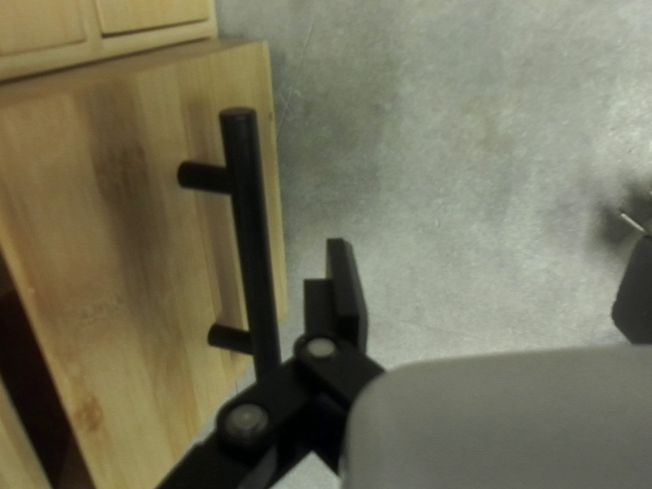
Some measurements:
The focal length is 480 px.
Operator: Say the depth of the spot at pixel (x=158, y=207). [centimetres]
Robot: 17.0
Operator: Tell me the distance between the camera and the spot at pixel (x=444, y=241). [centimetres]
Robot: 24.8
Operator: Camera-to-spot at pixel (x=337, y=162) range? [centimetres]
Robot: 25.0
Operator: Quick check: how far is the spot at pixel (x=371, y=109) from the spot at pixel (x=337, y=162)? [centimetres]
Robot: 3.2
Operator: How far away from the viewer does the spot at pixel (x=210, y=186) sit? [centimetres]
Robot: 17.3
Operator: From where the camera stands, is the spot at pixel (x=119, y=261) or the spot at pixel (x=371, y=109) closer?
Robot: spot at pixel (x=119, y=261)
